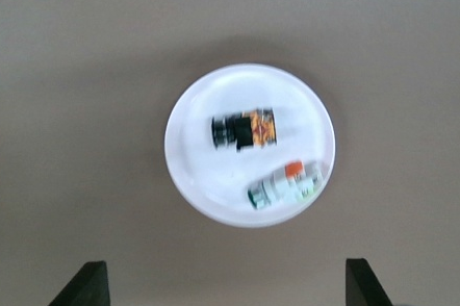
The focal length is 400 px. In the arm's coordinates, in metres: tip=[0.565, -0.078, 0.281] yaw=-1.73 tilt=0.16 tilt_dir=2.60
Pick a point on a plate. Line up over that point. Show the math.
Plate: pixel (214, 176)
Where the gripper would land: (255, 108)
Gap right in the image: about -0.048 m
Gap up in the image: about -0.082 m
Image right, in the arm's axes = (cos(yaw), sin(yaw)) = (cos(-1.73), sin(-1.73)) = (-0.159, -0.987)
Image up, in the arm's axes = (-sin(yaw), cos(yaw)) = (0.987, -0.159)
Move = gap right * image right + gap up * image up = -0.048 * (-0.159, -0.987) + (-0.082) * (0.987, -0.159) = (-0.073, 0.060) m
Goal = tip + move = (0.565, -0.078) + (-0.073, 0.060) = (0.492, -0.018) m
Length of the move = sqrt((-0.073)^2 + 0.060^2) = 0.094 m
Lined up before moving (within 0.02 m)? 0.094 >= 0.02, so no
